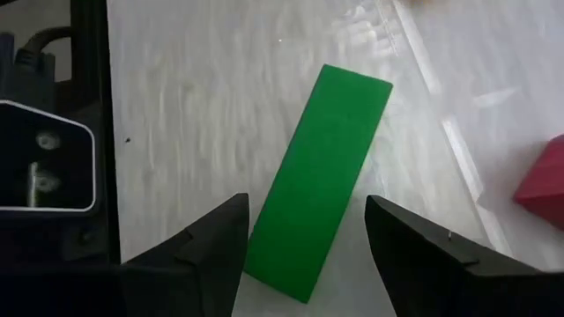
Query: What depth would a depth sensor at the camera report for the long green brick, in centimeters? Just the number.
Result: 11.1
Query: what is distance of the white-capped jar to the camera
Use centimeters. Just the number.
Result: no white-capped jar in view
